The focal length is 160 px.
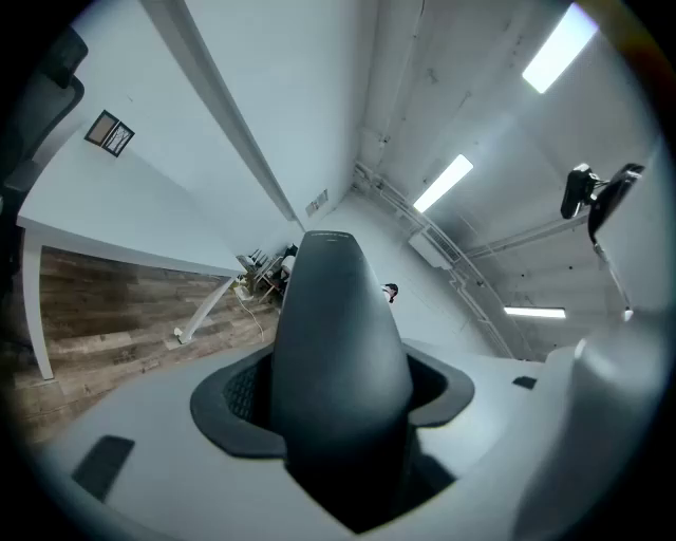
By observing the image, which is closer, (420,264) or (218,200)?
(218,200)

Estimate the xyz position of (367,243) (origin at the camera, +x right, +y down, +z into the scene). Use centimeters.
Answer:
(57.8, -47.3, 301.5)

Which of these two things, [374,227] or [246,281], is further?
[374,227]

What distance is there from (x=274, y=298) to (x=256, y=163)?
199.5 centimetres

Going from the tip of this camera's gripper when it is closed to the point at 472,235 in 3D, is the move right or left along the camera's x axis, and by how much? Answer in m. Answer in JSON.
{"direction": "right", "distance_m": 2.061}

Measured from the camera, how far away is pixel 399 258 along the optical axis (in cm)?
300.0

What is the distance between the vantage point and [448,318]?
2.872 m

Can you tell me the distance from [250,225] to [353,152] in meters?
1.847

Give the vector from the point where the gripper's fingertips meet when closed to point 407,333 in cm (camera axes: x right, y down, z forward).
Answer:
(135.0, 121.8, 269.8)

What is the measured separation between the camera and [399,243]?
303.9cm

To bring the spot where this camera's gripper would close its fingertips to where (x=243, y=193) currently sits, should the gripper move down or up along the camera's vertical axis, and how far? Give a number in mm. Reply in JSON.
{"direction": "up", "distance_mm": 811}

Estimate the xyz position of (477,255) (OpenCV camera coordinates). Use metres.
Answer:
(2.324, -0.211, 2.116)

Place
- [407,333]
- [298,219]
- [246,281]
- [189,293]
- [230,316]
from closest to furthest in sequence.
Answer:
[189,293], [230,316], [246,281], [298,219], [407,333]

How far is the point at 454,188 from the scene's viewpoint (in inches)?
64.87

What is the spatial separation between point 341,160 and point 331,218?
1.173 metres

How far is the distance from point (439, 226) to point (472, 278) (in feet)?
4.090

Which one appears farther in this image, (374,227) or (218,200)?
(374,227)

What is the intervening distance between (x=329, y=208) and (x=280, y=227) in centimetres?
105.4

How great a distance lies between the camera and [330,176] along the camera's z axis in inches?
86.12

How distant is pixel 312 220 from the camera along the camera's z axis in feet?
9.095

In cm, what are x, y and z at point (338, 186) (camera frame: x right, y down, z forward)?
(2.5, -143.6, 261.6)

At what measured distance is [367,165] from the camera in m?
2.337

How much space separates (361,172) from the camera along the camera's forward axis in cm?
253.8

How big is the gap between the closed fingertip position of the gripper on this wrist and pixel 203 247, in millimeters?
831

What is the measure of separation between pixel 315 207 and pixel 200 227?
1.999 metres

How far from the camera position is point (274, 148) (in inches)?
45.40

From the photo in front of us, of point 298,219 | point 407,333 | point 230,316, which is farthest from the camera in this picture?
point 407,333
